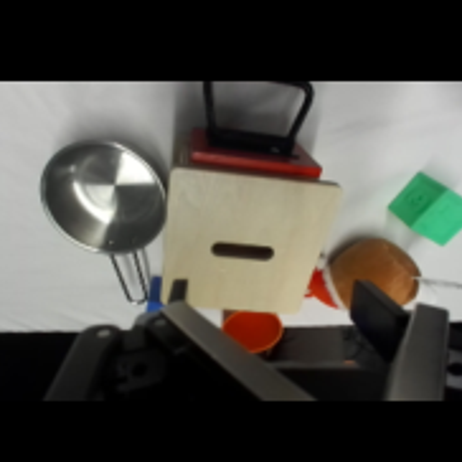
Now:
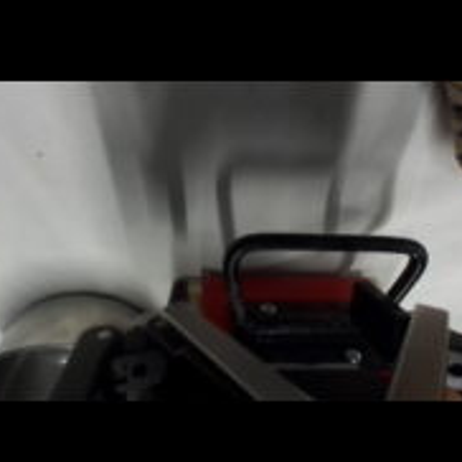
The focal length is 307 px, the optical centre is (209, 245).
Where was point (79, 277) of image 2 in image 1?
[115, 126]
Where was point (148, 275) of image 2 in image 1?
[158, 129]
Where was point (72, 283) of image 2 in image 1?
[109, 131]
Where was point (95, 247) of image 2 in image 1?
[128, 101]
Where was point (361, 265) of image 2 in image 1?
hidden
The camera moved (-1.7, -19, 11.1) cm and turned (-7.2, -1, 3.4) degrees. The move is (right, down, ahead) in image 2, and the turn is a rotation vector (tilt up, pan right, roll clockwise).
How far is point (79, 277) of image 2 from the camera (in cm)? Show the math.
Match in image 1: (115, 126)
Lens distortion: small
Without the rotation = (115, 126) rotated by (7.2, 1, -3.4) degrees = (107, 86)
Disparity in y = 86 - 277 = -191 px
Pixels from centre = 86 - 245 = -159 px
Depth = (focal length × move down - pixels from centre × move ahead) / disparity = (307 × (-19) - (-159) × 11.1) / (-191) = (-5833 - (-1764.9)) / (-191) = -4068.1 / (-191) = 21.3 cm
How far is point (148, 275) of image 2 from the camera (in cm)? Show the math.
Match in image 1: (158, 129)
Lens distortion: small
Without the rotation = (158, 129) rotated by (7.2, 1, -3.4) degrees = (152, 86)
Disparity in y = 86 - 275 = -189 px
Pixels from centre = 86 - 245 = -159 px
Depth = (focal length × move down - pixels from centre × move ahead) / disparity = (307 × (-19) - (-159) × 11.1) / (-189) = (-5833 - (-1764.9)) / (-189) = -4068.1 / (-189) = 21.5 cm
